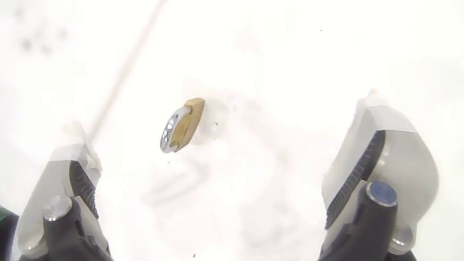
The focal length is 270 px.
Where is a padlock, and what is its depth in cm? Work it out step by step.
Position in the image: (181, 125)
Edges: (168, 152), (195, 98)
Size in pixels = √((195 - 168)² + (152 - 98)²) = 60 px
Physical size ≈ 5.2 cm
Depth = focal length × physical size / size in pixels = 270 × 5.2 / 60 = 23.4 cm
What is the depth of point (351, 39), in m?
0.216
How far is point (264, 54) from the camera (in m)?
0.231
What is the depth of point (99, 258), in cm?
7.0
